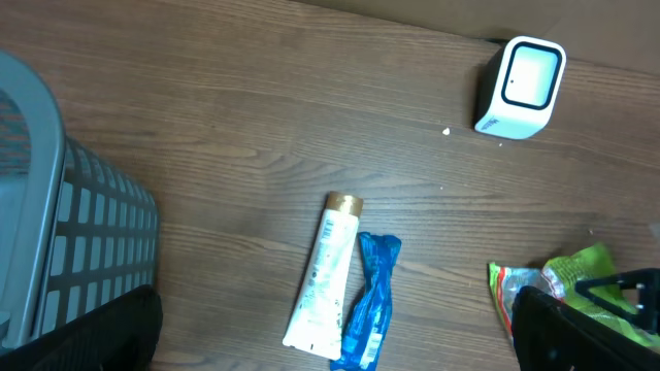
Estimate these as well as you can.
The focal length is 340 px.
Prompt: From the tips of the fingers, how far forward along the approach axis is the grey basket at (78, 222)?
Options: 13 cm | 6 cm | 29 cm
Response: 13 cm

Prompt: The tube at (312, 335): how far in front of the fingers, along the direction the hand points?
Options: 23 cm | 12 cm
Response: 23 cm

Prompt: teleop check: sideways distance from claw to the grey basket at (78, 222)?
Options: left by 18 cm | right by 18 cm
Response: left by 18 cm

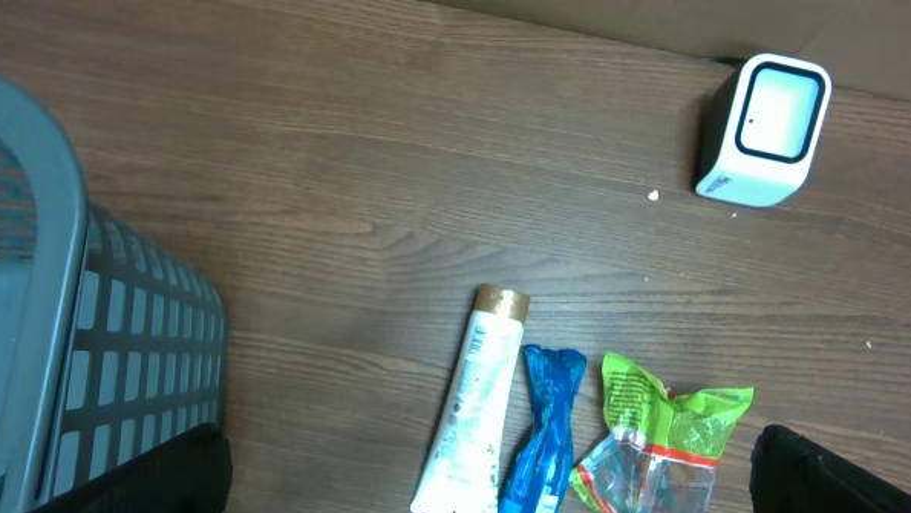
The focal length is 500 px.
Prompt: From the tips of the fingers, how far forward along the approach axis is the small packet at (642, 480)?
Options: 13 cm | 23 cm
Response: 23 cm

Prompt: The grey slatted basket at (111, 331): how far in front of the fingers, along the direction the hand points?
Options: 7 cm | 26 cm | 14 cm
Response: 14 cm

Prompt: teleop check: sideways distance from claw to the grey slatted basket at (111, 331)?
Options: left by 19 cm | right by 19 cm
Response: left by 19 cm

